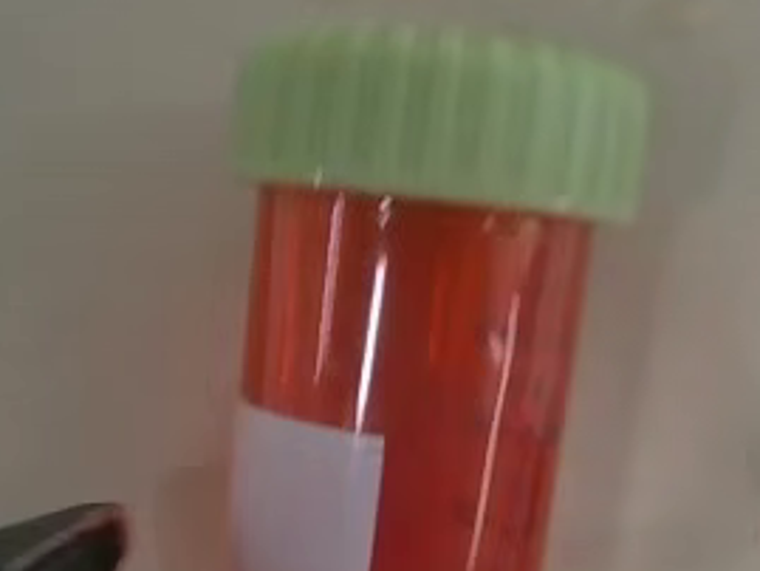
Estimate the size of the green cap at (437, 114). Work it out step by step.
Physical size ≈ 3.5 cm
Endpoints: (239, 91), (643, 138)
Size in pixels = sqrt((643 - 239)^2 + (138 - 91)^2) = 407 px
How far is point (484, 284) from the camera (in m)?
0.087
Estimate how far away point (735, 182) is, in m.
0.116
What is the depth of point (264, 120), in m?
0.090
